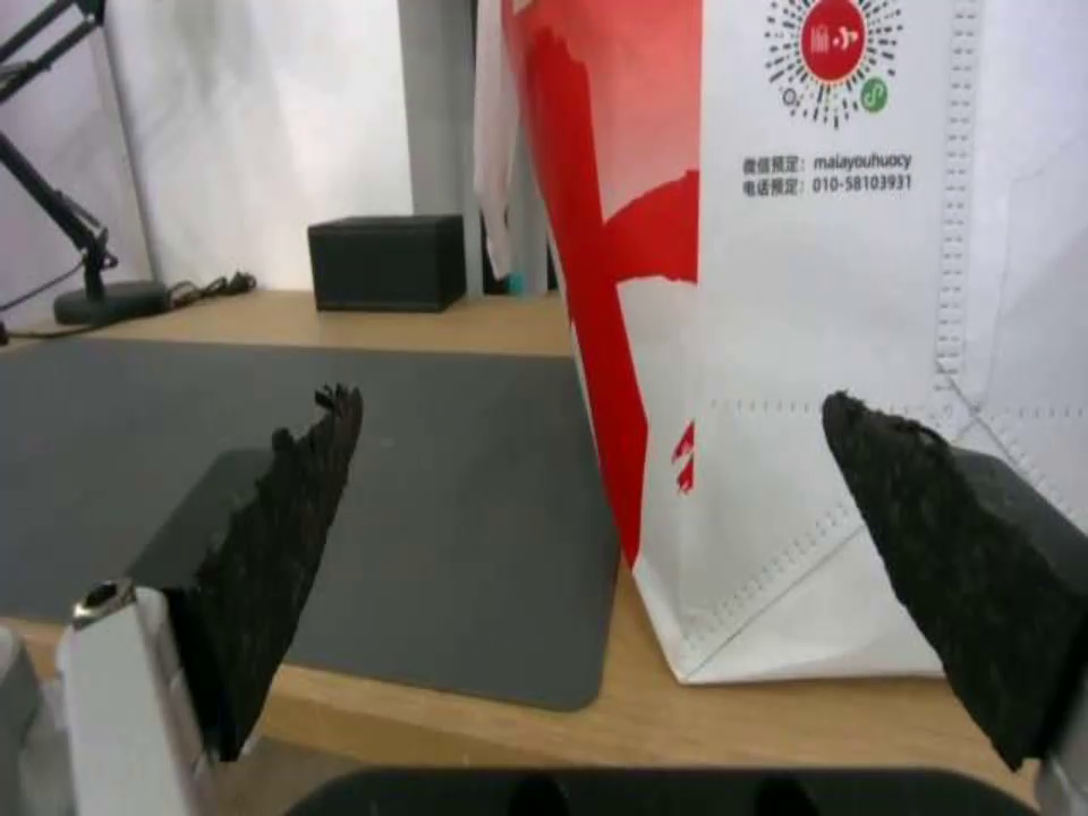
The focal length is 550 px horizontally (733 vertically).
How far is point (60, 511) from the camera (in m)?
0.409
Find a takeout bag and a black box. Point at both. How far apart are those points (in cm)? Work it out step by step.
Takeout bag: pixel (810, 200), depth ≈ 21.3 cm
Black box: pixel (391, 262), depth ≈ 78.8 cm
Offset across the image ≈ 33.9 cm
Depth offset = 78.8 - 21.3 = 57.5 cm
Distance = sqrt(offset across the image^2 + depth offset^2) = sqrt(33.9^2 + 57.5^2) = 66.7 cm
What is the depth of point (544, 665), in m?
0.279
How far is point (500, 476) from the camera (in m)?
0.431
